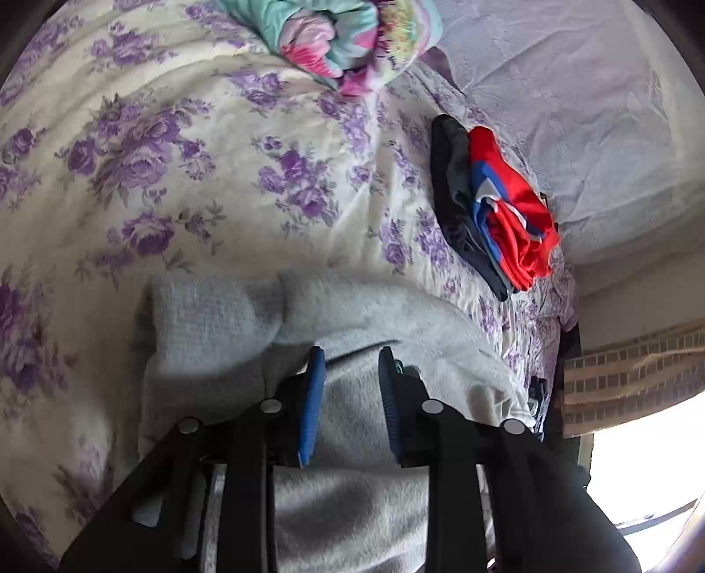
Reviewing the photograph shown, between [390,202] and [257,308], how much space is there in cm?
16.8

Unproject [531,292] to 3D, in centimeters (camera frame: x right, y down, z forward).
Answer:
(49.4, 0.9, 62.2)

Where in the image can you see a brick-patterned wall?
(630, 374)

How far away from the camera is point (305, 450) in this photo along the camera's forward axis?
0.068m

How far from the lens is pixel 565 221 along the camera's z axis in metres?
0.586

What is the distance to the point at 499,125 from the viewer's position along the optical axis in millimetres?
470

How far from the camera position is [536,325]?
2.168 ft

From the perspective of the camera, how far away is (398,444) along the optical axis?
6.8 centimetres

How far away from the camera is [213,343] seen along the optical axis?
7.8 centimetres

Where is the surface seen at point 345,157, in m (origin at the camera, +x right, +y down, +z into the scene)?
(-0.004, -0.092, 0.174)

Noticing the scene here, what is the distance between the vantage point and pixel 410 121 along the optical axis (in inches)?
12.27

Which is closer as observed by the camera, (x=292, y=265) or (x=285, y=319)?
(x=285, y=319)

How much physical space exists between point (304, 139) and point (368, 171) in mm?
71

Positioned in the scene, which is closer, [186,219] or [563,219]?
[186,219]

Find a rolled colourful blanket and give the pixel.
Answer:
[339, 35]

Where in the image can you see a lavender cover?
[573, 88]

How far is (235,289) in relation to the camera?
87 millimetres

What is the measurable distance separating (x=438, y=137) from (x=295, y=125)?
0.286 meters

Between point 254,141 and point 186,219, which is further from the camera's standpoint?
point 254,141

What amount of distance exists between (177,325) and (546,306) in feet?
3.051
